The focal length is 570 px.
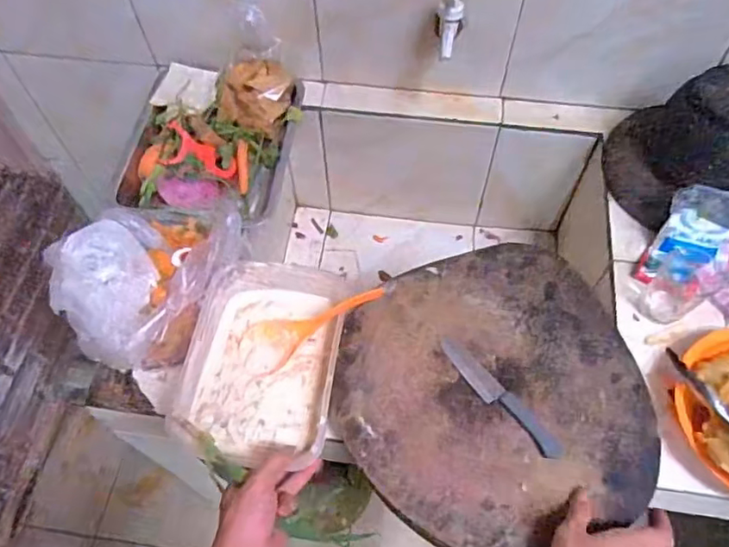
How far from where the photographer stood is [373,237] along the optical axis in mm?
1138

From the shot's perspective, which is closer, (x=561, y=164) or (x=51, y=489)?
(x=561, y=164)

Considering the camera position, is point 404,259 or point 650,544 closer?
point 650,544

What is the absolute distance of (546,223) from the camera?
111.4 centimetres

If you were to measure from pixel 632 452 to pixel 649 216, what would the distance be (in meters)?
0.379

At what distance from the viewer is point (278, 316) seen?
0.748m

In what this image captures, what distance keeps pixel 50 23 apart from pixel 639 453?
117.5cm

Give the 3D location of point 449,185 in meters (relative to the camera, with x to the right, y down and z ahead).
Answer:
(0.165, -0.171, 1.123)

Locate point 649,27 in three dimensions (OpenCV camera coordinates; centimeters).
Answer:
(43.3, -37.4, 87.4)

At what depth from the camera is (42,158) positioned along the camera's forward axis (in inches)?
49.46

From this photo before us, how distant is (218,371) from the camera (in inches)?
27.53

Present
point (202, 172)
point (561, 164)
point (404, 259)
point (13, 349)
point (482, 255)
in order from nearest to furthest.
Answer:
point (482, 255)
point (202, 172)
point (561, 164)
point (404, 259)
point (13, 349)

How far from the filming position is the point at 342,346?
2.238ft

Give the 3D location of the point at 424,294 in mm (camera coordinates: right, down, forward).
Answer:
(74, 26, 714)

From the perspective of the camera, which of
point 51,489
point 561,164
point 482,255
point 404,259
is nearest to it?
point 482,255

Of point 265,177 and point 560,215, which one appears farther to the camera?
point 560,215

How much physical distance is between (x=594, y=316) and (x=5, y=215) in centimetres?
116.7

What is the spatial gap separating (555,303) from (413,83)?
0.447 meters

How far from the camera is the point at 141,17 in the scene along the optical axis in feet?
3.043

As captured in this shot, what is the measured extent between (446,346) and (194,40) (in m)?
0.671

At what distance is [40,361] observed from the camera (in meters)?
1.335

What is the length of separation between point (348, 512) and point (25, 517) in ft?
2.510

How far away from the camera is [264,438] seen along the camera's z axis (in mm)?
654
